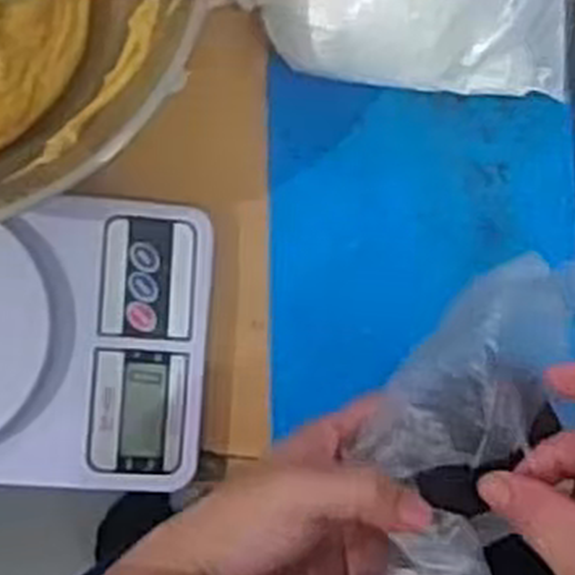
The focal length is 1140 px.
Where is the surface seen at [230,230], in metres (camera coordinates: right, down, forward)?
(-0.029, -0.029, 0.577)

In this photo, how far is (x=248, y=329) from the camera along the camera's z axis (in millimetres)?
575

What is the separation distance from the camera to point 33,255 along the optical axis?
546 mm

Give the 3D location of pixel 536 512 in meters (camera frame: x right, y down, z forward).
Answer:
(0.087, 0.078, 0.392)

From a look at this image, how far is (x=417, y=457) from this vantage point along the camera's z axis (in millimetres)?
427

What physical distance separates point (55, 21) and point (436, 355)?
0.261 m

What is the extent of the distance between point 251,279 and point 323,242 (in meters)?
0.041

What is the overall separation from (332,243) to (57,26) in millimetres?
171

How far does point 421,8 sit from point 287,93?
86mm

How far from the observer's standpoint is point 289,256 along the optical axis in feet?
1.881

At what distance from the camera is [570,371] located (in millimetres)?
409

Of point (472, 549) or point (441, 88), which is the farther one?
point (441, 88)

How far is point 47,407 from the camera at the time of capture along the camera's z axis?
549 mm

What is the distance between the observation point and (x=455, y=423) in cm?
42.1

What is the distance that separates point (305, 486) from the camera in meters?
0.414

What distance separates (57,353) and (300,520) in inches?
7.09

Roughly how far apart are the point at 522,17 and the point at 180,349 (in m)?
0.230

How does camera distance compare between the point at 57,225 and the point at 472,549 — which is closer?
the point at 472,549

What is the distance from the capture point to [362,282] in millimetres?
565

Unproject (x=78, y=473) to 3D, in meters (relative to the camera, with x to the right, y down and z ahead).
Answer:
(-0.099, 0.089, 0.545)
